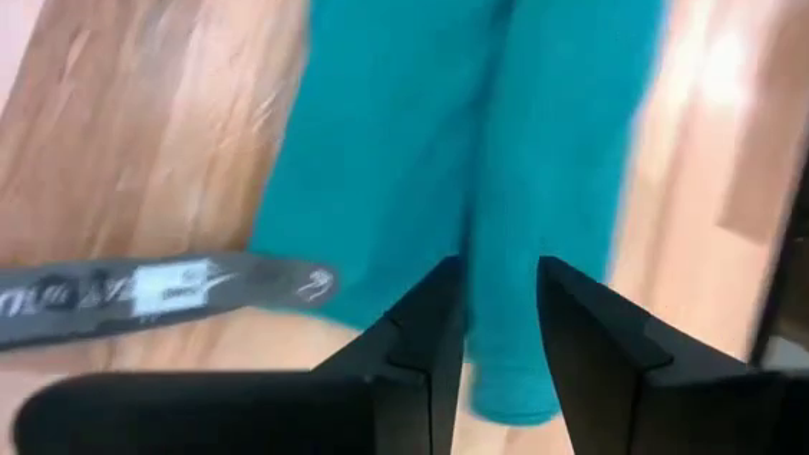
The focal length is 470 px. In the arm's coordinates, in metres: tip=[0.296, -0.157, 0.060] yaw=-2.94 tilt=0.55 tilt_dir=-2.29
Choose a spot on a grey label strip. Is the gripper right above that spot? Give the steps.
Grey label strip: pixel (158, 287)
Going straight down, the gripper lands at: (417, 252)
Offset right in the picture ≈ -0.076 m
Offset up in the picture ≈ -0.002 m
Picture right, in the arm's axes = (cos(yaw), sin(yaw)) = (cos(-2.94), sin(-2.94)) = (-0.980, -0.200)
Picture up, in the arm's axes = (-sin(yaw), cos(yaw)) = (0.200, -0.980)
Move = offset right × picture right + offset up × picture up = -0.076 × (-0.980, -0.200) + (-0.002) × (0.200, -0.980) = (0.074, 0.017) m
Goal = tip + move = (0.296, -0.157) + (0.074, 0.017) = (0.370, -0.140) m
Distance to move = √(0.074² + 0.017²) = 0.076 m
Lined up (within 0.02 m)? 0.076 ≥ 0.02, so no
